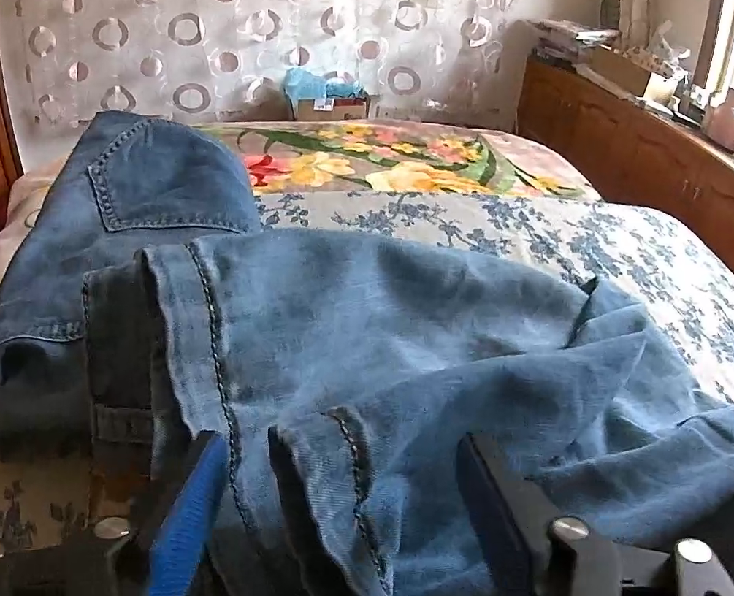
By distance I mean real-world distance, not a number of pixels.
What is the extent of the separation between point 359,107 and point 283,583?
1.702m

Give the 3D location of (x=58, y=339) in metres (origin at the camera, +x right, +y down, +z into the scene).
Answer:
(-0.127, 0.015, 0.155)

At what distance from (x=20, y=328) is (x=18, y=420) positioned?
1.58 inches

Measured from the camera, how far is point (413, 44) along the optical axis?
1659 mm

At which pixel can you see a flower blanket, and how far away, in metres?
[388,161], 1.025 metres

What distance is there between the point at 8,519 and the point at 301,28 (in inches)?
72.09

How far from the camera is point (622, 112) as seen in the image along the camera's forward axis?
4.448ft

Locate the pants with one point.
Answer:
(352, 336)

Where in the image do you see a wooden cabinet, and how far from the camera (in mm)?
(681,161), 1157 mm

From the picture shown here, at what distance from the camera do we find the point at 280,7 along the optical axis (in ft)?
4.814

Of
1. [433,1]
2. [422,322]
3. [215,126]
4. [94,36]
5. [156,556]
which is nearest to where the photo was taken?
[156,556]

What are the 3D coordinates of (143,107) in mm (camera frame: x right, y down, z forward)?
(-888, -789, 1559)

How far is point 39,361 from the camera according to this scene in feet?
0.487

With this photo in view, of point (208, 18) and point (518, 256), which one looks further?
point (208, 18)

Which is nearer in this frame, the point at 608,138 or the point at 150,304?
the point at 150,304

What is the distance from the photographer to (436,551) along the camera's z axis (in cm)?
12.3

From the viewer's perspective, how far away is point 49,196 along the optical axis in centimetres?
22.9

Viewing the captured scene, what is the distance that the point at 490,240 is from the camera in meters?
0.335

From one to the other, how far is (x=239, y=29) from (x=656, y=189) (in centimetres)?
161.2

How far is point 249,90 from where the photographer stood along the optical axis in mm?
1641
